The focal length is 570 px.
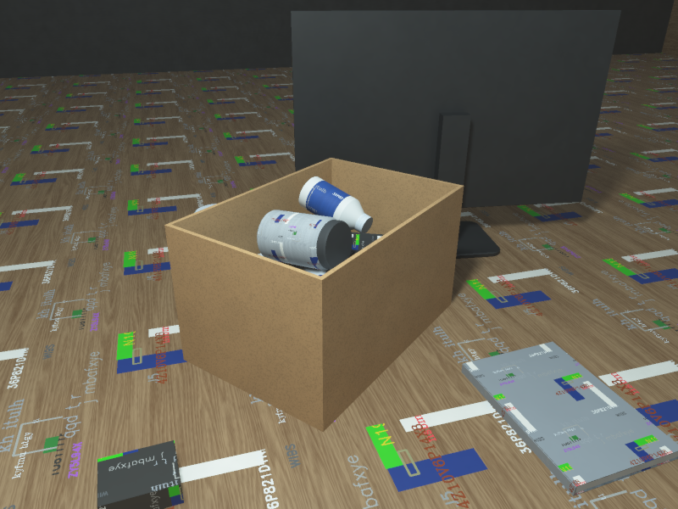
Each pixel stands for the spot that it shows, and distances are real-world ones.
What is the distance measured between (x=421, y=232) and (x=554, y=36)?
21.23 inches

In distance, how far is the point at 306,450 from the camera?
2.267 feet

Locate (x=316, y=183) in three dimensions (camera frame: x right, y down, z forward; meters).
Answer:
(-0.036, -0.113, 0.904)

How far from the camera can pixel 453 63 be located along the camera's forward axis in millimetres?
1060

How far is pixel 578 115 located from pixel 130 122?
5.492 ft

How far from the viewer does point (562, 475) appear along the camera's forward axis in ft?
2.11

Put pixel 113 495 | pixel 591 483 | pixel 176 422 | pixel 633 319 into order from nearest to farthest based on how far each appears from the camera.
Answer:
1. pixel 113 495
2. pixel 591 483
3. pixel 176 422
4. pixel 633 319

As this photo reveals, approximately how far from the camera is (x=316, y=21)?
3.263ft

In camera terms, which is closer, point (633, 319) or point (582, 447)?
point (582, 447)

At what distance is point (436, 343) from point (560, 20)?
0.65 metres

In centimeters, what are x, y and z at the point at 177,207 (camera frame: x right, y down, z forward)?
(-40.0, -11.6, 140.1)

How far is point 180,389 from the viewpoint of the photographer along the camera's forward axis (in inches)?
31.07

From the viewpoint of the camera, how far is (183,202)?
4.700 feet

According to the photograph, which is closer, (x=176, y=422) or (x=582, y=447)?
(x=582, y=447)

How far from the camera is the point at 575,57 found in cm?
108.8

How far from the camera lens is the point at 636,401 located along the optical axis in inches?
30.43

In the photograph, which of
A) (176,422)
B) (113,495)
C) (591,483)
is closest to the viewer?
(113,495)

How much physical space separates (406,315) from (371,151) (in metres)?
0.40

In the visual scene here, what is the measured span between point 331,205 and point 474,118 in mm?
409

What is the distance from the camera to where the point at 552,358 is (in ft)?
2.74

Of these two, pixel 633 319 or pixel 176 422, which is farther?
pixel 633 319

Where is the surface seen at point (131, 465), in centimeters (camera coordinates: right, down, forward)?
(-23.0, 23.4, 62.9)

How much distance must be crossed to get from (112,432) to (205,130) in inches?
60.91
